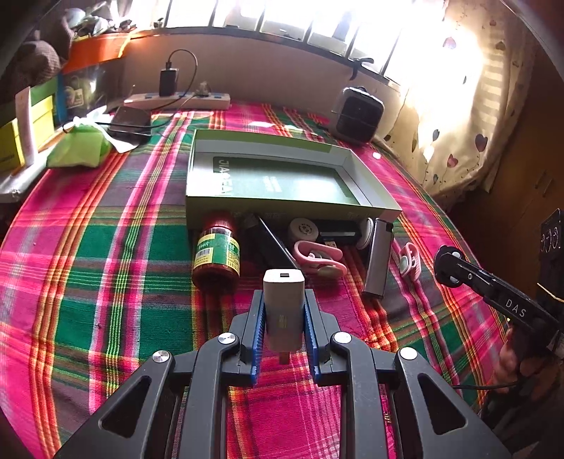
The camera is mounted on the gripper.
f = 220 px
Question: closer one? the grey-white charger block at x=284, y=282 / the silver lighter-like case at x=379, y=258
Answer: The grey-white charger block is nearer the lens.

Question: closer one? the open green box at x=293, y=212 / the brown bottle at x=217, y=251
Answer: The brown bottle is nearer the lens.

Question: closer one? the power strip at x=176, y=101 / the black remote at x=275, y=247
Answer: The black remote is nearer the lens.

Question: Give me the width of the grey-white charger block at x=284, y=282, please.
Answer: Close to 0.017 m.

